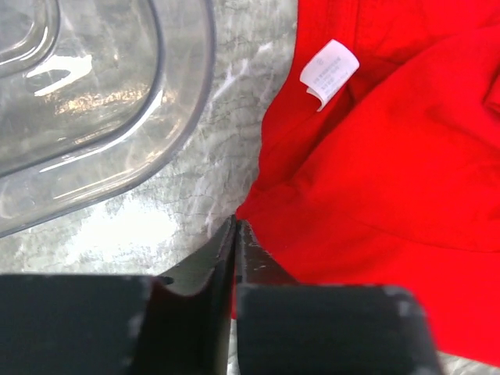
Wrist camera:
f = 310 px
**To reach the red cloth located at [376, 189] from the image centre, should the gripper move towards or away from the image's left edge?**
away from

**To centre the red cloth located at [376, 189] in the photo, should the red cloth located at [376, 189] be slid right or left, as seen from the camera?**
left

